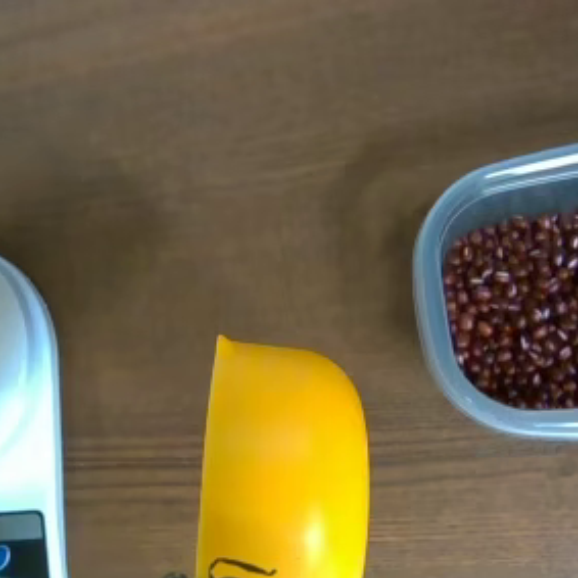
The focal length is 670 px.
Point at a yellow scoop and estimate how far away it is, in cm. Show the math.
Location: (284, 476)
Edges: (203, 492), (366, 503)
Size in pixels = √((366 − 203)² + (503 − 492)²) = 163 px
Real size ≈ 2.9 cm
Depth = focal length × real size / size in pixels = 670 × 2.9 / 163 = 11.9 cm
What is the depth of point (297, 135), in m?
0.385
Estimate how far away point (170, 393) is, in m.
0.374
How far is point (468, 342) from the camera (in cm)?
29.3
